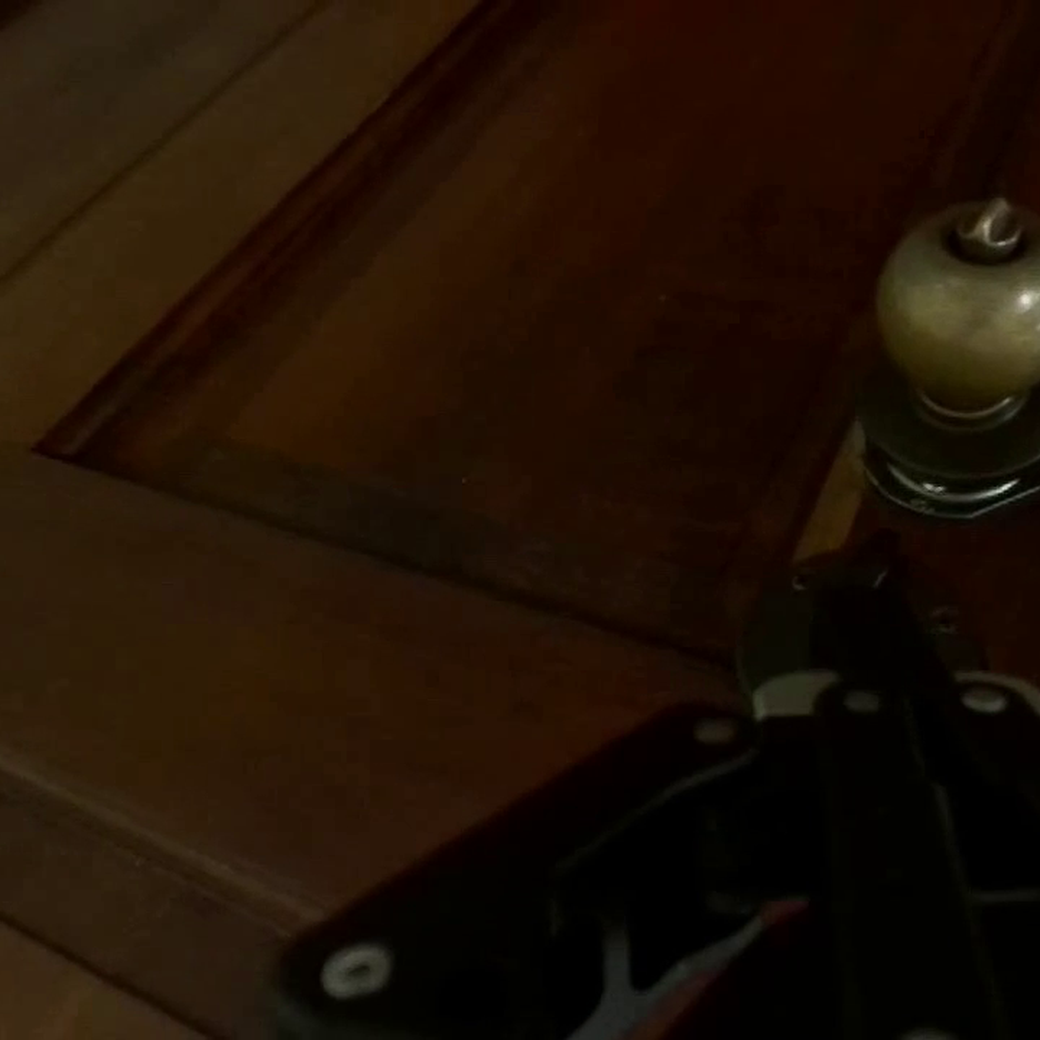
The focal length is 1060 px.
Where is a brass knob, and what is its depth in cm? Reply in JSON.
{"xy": [981, 291], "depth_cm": 25.9}
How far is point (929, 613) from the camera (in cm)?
27.5
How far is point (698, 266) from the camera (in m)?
0.423
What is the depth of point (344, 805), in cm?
28.1
